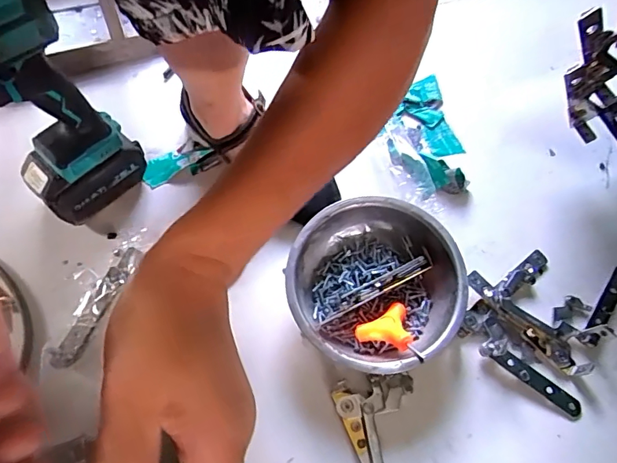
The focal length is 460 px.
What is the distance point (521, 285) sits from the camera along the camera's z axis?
0.52 metres

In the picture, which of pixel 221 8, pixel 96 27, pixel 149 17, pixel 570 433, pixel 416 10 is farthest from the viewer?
pixel 96 27

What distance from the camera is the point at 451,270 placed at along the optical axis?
485mm

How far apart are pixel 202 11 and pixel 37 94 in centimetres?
24.5

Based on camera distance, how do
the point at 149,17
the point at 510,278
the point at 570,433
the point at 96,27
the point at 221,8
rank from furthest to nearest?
the point at 96,27, the point at 510,278, the point at 570,433, the point at 149,17, the point at 221,8

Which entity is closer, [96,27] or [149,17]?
[149,17]

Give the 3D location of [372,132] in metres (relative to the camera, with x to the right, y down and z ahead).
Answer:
(0.040, -0.062, 0.286)

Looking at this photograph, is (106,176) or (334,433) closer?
(334,433)

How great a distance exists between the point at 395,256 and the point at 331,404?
6.87 inches

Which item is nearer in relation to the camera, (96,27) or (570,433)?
(570,433)

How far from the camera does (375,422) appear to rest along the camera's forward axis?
46.0 cm

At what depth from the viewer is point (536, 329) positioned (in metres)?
0.49

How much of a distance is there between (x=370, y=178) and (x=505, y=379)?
27.7 cm

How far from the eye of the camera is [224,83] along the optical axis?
46.0cm

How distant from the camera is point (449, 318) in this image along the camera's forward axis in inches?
18.84

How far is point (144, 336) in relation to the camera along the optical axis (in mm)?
184

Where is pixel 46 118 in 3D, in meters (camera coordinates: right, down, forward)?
(-0.369, -0.158, 0.648)

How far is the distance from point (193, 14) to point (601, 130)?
503 mm

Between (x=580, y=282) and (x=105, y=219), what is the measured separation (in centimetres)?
57.9

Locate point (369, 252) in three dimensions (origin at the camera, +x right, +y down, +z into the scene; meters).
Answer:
(0.070, 0.024, 0.530)

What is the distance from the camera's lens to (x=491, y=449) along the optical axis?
45.2cm

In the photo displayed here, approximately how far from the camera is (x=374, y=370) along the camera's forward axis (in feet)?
1.42

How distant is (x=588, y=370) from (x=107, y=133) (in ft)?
1.85
